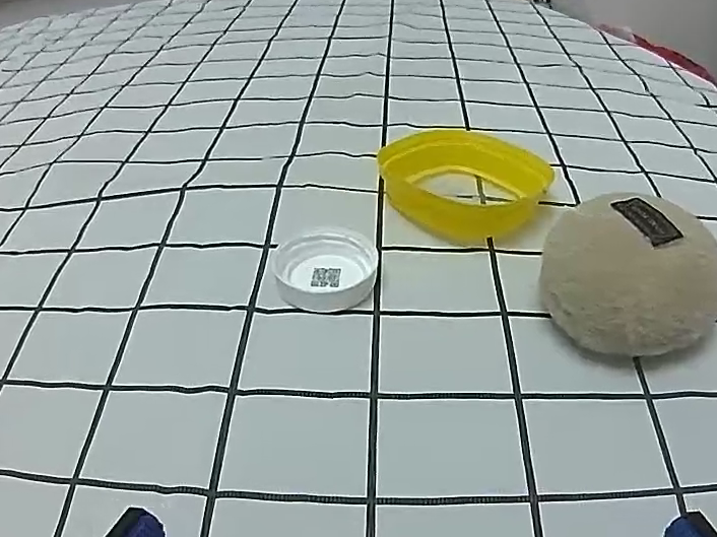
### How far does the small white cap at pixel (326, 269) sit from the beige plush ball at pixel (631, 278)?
11.6 cm.

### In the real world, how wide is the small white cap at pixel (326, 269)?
4.1 cm.

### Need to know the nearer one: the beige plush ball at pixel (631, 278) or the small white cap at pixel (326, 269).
The beige plush ball.

